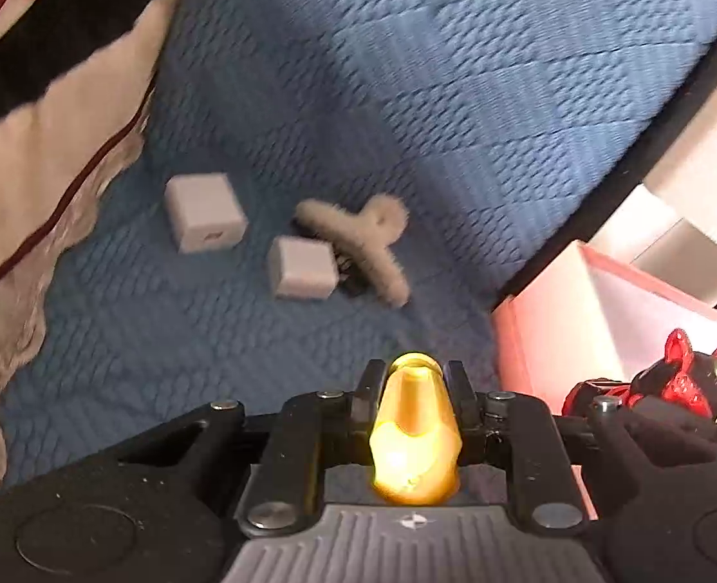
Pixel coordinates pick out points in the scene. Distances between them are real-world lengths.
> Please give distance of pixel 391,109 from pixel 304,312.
0.15 m
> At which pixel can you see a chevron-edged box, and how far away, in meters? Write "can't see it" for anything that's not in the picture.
can't see it
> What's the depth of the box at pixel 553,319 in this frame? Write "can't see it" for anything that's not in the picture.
0.34 m
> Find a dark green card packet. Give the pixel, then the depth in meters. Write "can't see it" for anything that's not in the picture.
can't see it
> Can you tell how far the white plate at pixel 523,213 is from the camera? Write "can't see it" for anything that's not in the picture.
can't see it
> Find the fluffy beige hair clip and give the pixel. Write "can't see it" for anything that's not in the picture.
366,242
